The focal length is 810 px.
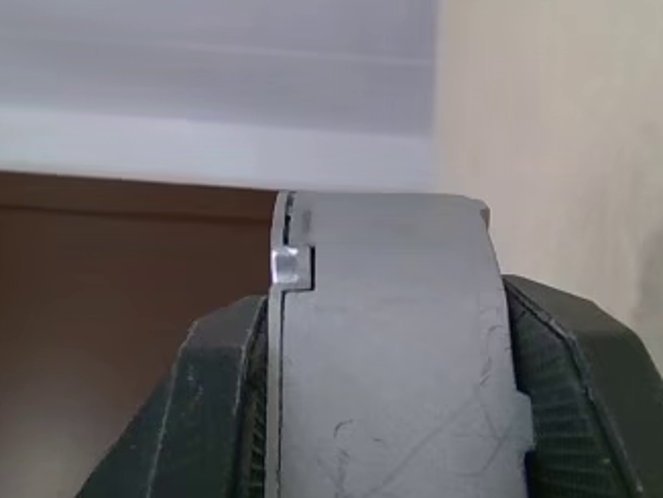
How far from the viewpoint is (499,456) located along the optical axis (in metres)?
0.08

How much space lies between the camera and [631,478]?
0.206 ft

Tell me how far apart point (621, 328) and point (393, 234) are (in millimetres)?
30

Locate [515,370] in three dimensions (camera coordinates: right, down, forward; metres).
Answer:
(0.020, 0.013, 0.086)

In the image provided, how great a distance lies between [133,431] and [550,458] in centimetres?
3.8

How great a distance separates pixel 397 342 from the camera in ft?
0.28

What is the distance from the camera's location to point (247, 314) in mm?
91

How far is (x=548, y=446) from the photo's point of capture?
75 mm

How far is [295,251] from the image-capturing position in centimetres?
9.6

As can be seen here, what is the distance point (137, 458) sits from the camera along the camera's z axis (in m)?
0.07

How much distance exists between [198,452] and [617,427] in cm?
3.4

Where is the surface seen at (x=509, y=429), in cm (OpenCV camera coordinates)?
(1.7, 1.8, 7.9)

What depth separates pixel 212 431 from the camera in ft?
0.22

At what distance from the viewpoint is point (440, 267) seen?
0.09 metres

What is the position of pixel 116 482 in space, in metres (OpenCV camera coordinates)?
(-0.018, 0.019, 0.066)
